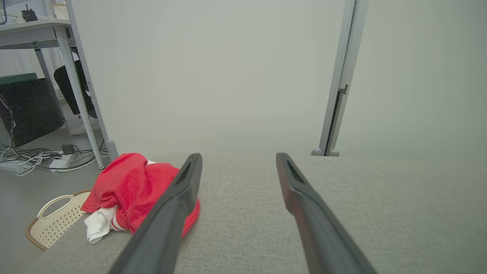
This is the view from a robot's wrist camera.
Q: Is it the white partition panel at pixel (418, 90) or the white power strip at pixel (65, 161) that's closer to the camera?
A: The white partition panel.
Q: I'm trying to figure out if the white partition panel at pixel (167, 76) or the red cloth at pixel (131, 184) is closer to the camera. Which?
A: The red cloth.
